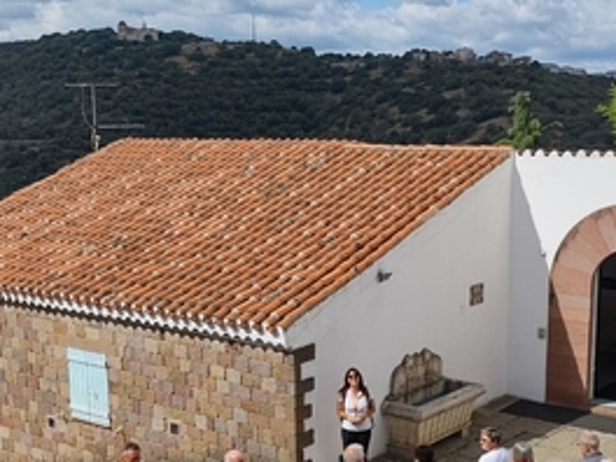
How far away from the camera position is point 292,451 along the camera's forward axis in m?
11.6

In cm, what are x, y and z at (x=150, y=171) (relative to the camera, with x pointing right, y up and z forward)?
(-281, 105, 1811)

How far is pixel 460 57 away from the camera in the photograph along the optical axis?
4883 cm

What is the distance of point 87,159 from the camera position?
65.1ft

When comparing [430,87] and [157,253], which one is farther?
[430,87]

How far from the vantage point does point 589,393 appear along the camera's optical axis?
1467 cm

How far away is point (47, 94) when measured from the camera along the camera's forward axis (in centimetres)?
4602

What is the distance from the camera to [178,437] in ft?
42.0

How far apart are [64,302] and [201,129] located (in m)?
26.3

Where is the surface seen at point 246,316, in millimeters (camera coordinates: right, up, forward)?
(-726, -1002, 11797)

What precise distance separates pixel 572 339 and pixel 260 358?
5224 mm

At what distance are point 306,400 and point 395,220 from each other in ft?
9.86

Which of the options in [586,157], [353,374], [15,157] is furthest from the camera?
[15,157]

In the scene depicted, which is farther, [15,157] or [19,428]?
[15,157]

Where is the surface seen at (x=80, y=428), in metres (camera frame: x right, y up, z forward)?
(-3.22, -2.79, 14.04)

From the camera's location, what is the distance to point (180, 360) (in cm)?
1265

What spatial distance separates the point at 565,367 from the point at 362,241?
3.97 m

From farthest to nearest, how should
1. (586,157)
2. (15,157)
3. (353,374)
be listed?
1. (15,157)
2. (586,157)
3. (353,374)

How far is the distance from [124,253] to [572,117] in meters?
25.3

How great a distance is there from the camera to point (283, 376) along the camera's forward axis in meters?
11.6

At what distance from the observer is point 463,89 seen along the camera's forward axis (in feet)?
137

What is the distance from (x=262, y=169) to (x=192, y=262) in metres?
3.44
